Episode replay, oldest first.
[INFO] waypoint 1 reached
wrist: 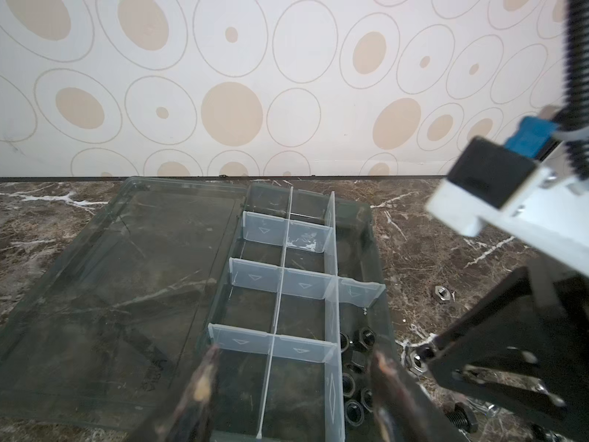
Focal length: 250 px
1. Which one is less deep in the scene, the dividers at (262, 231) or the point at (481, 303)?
point at (481, 303)
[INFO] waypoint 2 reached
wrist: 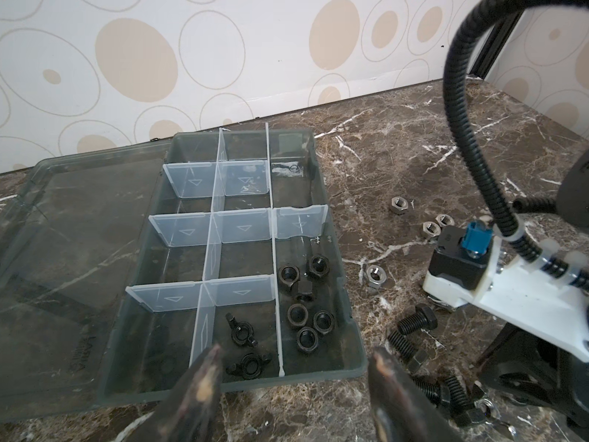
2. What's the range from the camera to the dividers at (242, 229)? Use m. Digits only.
0.284
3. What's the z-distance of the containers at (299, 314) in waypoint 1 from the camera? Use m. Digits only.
0.314
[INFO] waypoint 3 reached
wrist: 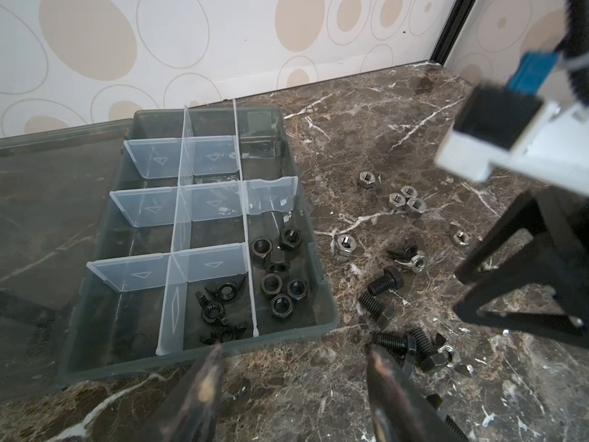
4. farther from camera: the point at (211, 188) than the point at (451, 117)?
no
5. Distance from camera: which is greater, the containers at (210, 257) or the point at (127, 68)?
point at (127, 68)
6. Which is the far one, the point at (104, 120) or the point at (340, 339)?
point at (104, 120)
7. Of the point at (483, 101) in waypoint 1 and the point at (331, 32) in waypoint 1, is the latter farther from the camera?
no
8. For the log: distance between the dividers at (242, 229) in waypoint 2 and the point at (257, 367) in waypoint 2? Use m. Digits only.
0.132
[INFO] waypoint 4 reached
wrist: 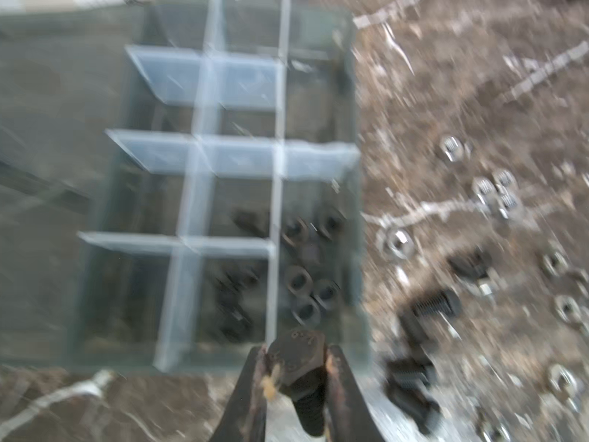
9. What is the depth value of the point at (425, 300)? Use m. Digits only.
0.211
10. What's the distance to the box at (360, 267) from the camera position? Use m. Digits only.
0.177
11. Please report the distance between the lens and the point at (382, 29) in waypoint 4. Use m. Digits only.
0.301
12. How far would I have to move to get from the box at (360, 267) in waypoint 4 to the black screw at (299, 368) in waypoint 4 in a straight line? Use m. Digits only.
0.104
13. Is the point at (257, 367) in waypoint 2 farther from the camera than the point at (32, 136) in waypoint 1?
no
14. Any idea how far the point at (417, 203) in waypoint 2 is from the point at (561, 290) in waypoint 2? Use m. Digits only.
0.206
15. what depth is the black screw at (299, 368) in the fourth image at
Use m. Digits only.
0.084
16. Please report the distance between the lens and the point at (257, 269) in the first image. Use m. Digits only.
0.293
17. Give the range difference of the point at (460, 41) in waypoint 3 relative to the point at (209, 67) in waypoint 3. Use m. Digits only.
0.193
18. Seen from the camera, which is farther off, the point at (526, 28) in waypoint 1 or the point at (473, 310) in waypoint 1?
point at (526, 28) in waypoint 1
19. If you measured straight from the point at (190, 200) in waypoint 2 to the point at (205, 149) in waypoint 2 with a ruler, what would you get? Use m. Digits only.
0.077
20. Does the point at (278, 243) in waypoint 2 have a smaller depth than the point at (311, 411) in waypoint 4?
no
